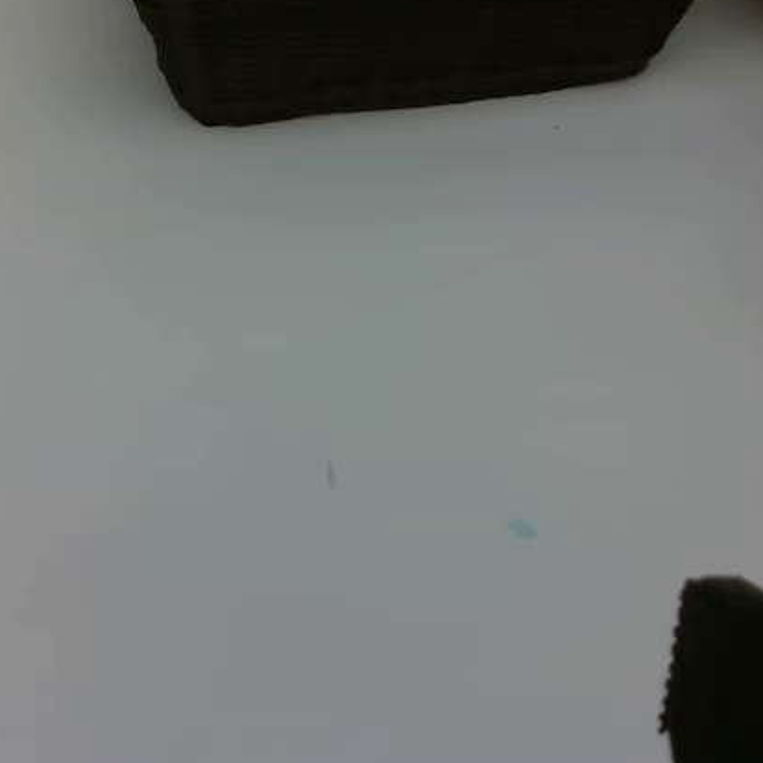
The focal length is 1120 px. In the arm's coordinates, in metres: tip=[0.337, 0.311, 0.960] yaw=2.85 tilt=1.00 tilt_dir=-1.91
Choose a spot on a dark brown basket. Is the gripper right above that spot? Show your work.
Dark brown basket: pixel (420, 28)
Spot straight below the gripper: below the image
Error right in the image ~ 0.077 m
Error up in the image ~ 0.357 m
Image right, in the arm's axes = (cos(yaw), sin(yaw)) = (cos(2.85), sin(2.85)) = (-0.958, 0.287)
Image up, in the arm's axes = (-sin(yaw), cos(yaw)) = (-0.287, -0.958)
Move = error right * image right + error up * image up = 0.077 * (-0.958, 0.287) + 0.357 * (-0.287, -0.958) = (-0.176, -0.320) m
New position = tip + move = (0.337, 0.311) + (-0.176, -0.320) = (0.161, -0.009) m
Distance to move = sqrt((-0.176)**2 + (-0.320)**2) = 0.365 m
Lined up (within 0.02 m)? 0.365 >= 0.02, so no
